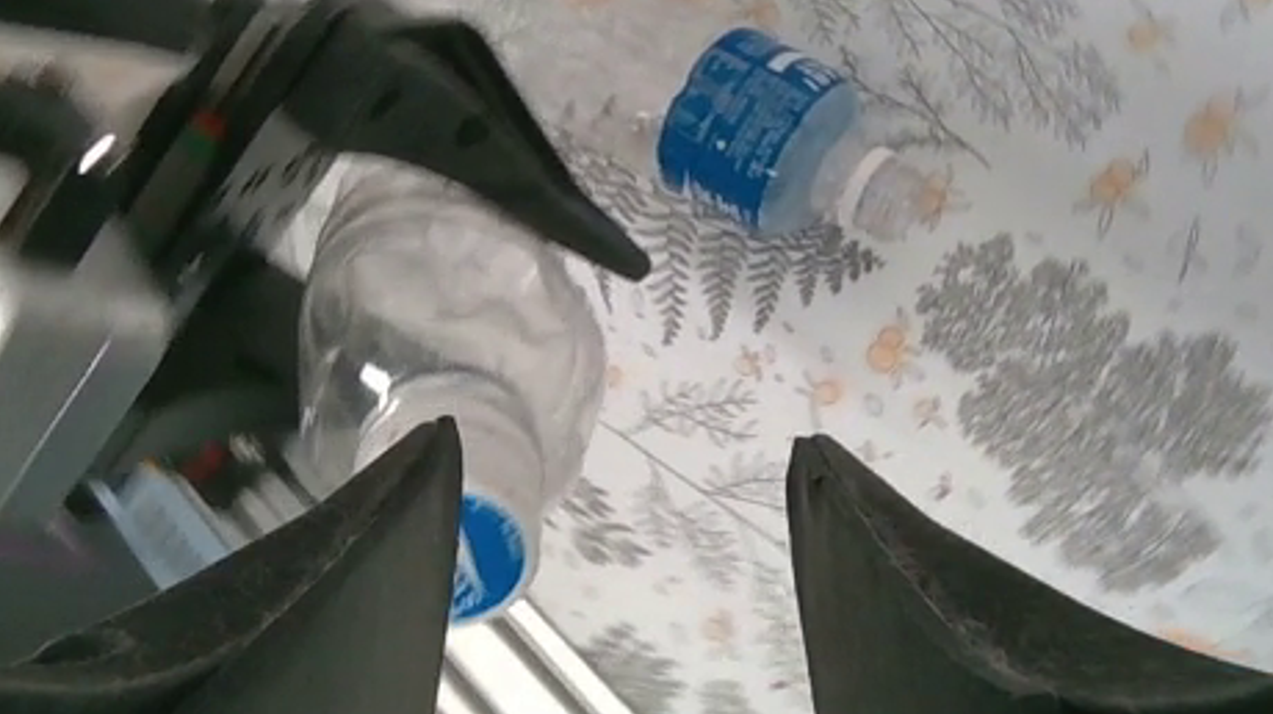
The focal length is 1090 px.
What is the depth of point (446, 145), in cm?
21.8
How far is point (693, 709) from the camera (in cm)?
40.1
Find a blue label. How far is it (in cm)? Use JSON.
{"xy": [751, 89], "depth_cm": 37.3}
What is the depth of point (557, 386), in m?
0.20
